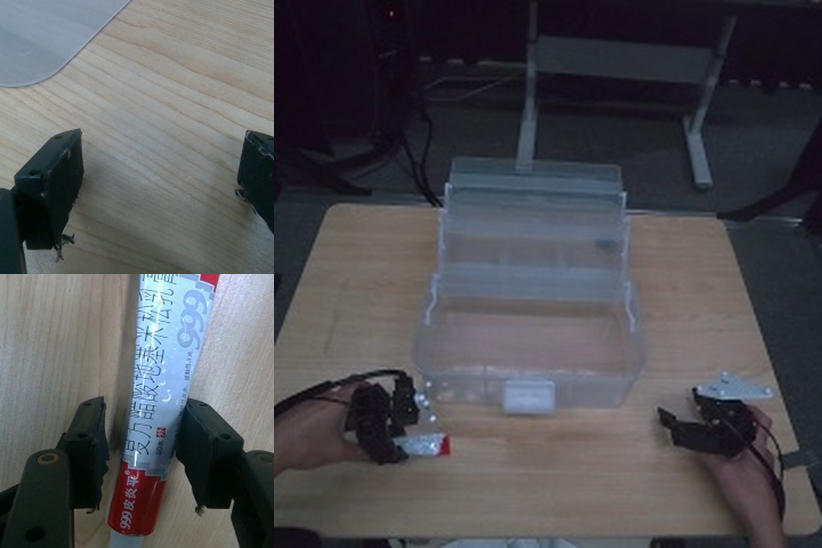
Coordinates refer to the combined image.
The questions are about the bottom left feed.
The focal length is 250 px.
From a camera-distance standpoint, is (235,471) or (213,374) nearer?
(235,471)

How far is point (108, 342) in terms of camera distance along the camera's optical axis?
0.100m

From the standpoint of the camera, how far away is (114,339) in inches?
3.95

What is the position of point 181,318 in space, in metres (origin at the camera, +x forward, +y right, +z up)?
(0.077, 0.014, 0.028)

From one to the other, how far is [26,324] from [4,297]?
1.3cm

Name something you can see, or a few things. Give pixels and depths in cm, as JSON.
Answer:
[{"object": "ointment tube", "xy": [163, 388], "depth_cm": 8.0}]

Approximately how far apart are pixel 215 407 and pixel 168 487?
4.3 centimetres

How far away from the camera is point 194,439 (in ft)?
0.261

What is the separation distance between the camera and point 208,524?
0.124m

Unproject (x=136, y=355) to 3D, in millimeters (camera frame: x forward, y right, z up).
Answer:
(79, 0, 18)

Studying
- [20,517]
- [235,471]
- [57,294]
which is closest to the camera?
[20,517]

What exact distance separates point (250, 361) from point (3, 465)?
0.386 feet

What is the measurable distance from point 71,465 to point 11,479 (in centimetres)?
5.9

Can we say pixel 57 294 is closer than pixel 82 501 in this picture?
No

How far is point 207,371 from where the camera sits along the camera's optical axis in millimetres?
106

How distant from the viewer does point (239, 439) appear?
69mm

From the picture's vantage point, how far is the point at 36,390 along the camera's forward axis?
0.335ft

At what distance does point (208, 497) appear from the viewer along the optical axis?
74mm
